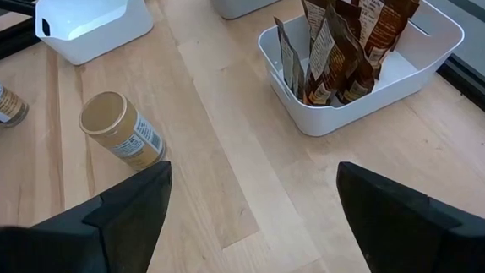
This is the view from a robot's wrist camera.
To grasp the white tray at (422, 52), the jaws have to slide right.
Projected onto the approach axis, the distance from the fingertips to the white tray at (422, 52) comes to 25.7 centimeters.
